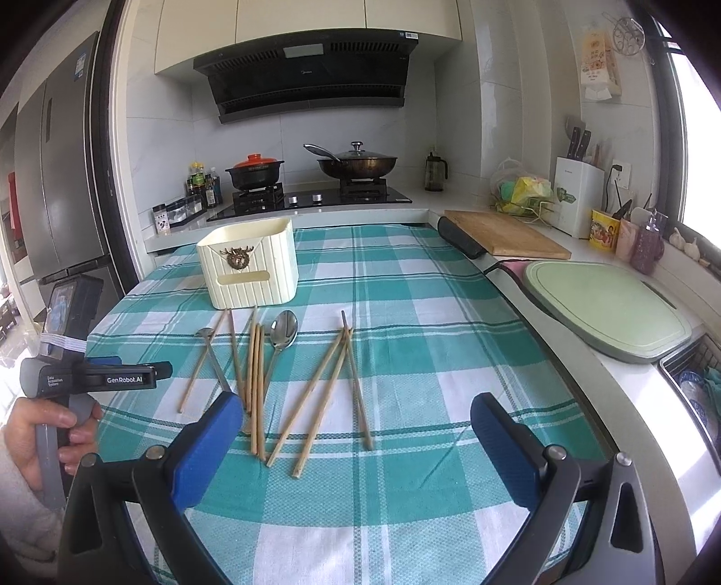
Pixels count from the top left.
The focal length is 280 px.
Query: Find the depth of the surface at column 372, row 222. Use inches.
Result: 33.1in
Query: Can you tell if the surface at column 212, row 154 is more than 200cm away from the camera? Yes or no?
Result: no
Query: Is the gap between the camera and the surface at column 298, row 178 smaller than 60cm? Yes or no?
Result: no
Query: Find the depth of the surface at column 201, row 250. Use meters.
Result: 0.403m
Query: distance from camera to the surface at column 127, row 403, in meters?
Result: 0.267m
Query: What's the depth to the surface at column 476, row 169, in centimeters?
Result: 86.6cm
